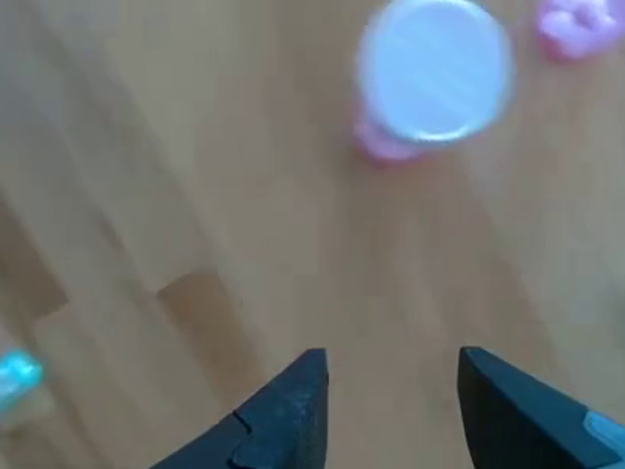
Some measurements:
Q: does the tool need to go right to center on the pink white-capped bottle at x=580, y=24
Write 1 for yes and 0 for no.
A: 1
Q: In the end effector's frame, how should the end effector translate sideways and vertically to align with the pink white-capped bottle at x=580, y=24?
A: 0.053 meters to the right; 0.074 meters up
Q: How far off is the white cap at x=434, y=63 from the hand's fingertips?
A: 0.061 meters
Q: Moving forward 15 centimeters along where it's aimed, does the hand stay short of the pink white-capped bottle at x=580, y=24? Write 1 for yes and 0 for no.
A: 0
